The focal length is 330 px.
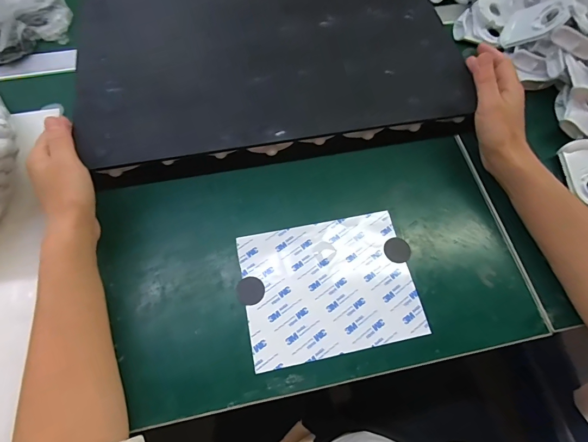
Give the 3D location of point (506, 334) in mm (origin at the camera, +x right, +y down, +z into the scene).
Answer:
(211, 112, 331)

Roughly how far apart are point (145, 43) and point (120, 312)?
0.35m

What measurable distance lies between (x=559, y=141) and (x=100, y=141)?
581 mm

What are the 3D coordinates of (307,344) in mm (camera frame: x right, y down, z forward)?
(13, 120, 324)

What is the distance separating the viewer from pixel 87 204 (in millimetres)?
312

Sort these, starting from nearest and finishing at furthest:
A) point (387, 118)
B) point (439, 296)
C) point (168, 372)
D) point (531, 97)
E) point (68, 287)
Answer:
point (68, 287), point (168, 372), point (439, 296), point (387, 118), point (531, 97)

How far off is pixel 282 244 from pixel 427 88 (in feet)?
0.90

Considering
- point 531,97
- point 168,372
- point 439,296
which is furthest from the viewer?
point 531,97

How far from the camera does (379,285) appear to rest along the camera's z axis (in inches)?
13.73

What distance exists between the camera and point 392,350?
322mm

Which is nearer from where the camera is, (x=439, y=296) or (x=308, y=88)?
(x=439, y=296)

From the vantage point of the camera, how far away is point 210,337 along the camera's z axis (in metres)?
0.33

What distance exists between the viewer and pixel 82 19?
18.26 inches

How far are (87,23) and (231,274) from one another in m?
0.41

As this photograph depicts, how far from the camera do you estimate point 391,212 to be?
1.253ft

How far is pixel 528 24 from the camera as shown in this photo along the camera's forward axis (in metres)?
0.47

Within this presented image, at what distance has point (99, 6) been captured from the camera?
47.7cm

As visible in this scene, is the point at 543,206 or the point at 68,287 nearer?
the point at 68,287

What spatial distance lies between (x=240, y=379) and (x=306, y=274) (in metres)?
0.12

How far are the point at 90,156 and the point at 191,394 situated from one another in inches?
10.56

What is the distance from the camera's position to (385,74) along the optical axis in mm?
436

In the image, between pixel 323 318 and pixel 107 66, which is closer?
pixel 323 318

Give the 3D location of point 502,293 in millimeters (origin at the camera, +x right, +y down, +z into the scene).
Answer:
(216, 75, 347)
